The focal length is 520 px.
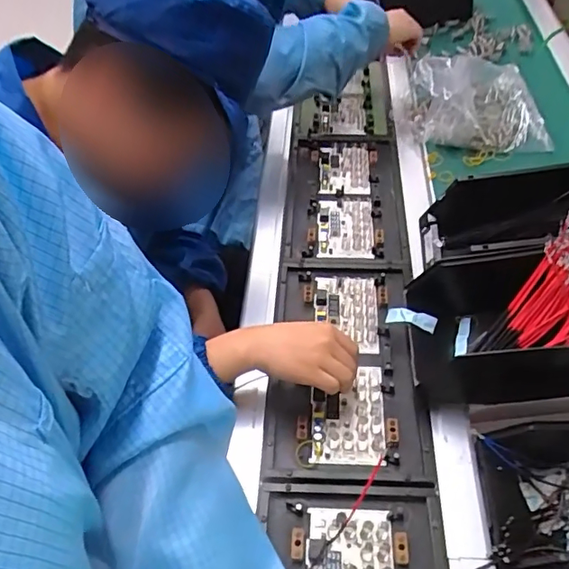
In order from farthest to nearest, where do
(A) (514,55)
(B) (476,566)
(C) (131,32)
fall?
(A) (514,55) → (C) (131,32) → (B) (476,566)

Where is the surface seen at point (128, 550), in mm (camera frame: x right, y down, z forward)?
(-90, 153, 292)

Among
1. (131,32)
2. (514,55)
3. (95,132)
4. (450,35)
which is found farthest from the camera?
(450,35)

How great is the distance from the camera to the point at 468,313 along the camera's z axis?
0.707m

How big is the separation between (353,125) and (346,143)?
69 millimetres

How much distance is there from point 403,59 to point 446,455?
825 mm

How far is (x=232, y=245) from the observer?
1170 mm

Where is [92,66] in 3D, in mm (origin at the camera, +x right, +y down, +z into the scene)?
(-211, -240, 595)

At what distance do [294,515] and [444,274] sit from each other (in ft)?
1.160

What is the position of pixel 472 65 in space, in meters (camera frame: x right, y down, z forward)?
(0.334, -0.388, 0.934)

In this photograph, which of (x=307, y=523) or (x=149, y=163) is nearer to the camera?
(x=307, y=523)

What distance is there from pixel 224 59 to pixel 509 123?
60.0cm

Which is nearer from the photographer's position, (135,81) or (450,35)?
(135,81)

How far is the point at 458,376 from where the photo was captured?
58.0 cm

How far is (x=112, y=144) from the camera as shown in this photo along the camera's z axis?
2.164 feet

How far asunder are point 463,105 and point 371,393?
58.4 cm

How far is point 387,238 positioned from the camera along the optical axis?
841mm

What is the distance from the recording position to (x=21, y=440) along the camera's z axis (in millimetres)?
206

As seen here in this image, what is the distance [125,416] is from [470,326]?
53.1 centimetres

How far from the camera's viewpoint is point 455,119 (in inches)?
37.40

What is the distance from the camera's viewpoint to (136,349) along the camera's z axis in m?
0.286

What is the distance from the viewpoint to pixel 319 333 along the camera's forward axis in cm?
59.5

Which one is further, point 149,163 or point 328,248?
point 328,248
